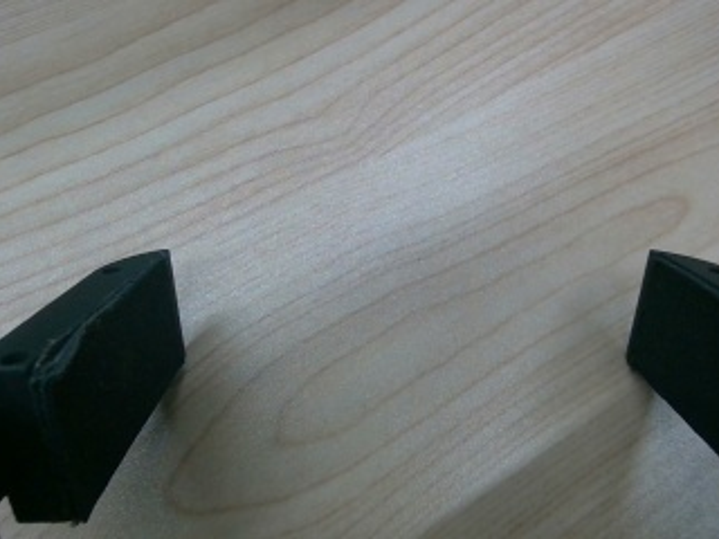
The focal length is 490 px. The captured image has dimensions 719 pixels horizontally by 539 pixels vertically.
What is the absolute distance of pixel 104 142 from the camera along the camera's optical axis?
0.379ft

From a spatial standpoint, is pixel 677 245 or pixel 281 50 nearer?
pixel 677 245

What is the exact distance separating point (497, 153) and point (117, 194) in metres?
0.09

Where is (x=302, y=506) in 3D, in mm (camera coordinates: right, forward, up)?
(-10, 83, -41)

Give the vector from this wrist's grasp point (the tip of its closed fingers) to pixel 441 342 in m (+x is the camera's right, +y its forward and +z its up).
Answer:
(0.005, -0.018, -0.007)

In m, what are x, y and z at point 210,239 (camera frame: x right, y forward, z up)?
(-0.032, 0.105, 0.006)

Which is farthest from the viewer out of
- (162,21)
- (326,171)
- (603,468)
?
(162,21)

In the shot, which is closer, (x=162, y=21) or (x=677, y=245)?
(x=677, y=245)

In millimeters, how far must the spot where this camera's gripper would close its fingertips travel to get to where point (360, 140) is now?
40

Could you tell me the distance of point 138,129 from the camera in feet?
0.38

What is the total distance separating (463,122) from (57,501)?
0.11m

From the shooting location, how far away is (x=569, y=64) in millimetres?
126

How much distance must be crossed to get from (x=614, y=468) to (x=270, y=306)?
0.07 metres

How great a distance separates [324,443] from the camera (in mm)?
88

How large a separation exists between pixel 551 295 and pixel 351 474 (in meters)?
0.05

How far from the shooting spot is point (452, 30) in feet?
0.43

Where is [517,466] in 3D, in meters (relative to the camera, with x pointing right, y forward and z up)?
(0.028, 0.086, -0.035)

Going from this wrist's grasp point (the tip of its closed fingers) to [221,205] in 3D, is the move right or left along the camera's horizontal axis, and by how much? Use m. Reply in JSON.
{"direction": "left", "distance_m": 0.042}

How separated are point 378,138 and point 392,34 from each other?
0.04 m

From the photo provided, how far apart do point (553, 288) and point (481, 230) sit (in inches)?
0.76

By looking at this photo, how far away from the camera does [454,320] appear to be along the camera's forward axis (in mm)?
97

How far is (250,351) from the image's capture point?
0.311 feet

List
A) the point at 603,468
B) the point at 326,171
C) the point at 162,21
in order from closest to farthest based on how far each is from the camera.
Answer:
1. the point at 603,468
2. the point at 326,171
3. the point at 162,21

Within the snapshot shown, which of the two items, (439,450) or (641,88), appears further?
(641,88)

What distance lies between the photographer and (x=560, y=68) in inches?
4.93

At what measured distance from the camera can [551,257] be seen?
0.10 m

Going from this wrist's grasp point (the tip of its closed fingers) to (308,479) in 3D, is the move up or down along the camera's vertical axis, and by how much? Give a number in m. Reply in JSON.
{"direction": "down", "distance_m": 0.029}
